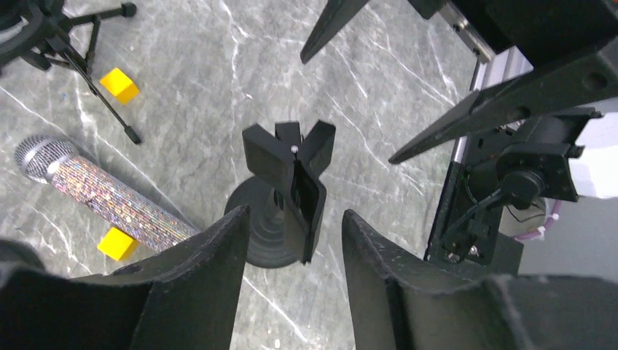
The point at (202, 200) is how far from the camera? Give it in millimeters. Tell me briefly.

The range from the camera to the point at (202, 200) is 360 mm.

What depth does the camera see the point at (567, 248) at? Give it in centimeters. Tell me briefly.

The z-distance from the camera to the point at (567, 248) is 42.7 cm.

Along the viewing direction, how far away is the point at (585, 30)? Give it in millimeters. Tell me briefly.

The point at (585, 30) is at a depth of 128 mm.

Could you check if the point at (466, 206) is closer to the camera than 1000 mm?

yes

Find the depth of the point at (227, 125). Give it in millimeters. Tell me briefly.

The point at (227, 125) is at a depth of 384 mm.

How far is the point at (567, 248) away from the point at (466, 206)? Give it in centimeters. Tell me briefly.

The point at (567, 248) and the point at (466, 206) sit about 16.1 cm from each other.

